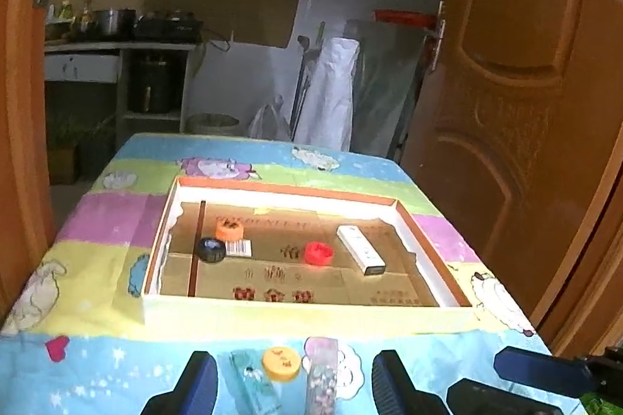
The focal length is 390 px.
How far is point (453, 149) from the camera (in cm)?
101.7
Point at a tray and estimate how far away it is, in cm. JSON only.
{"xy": [302, 314], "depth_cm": 30.9}
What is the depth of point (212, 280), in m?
0.354
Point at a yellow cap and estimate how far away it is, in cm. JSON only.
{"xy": [281, 364], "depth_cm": 28.3}
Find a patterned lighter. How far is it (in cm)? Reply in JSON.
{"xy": [322, 389], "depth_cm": 26.0}
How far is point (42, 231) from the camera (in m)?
0.337
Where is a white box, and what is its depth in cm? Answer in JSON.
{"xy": [361, 249], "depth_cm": 42.8}
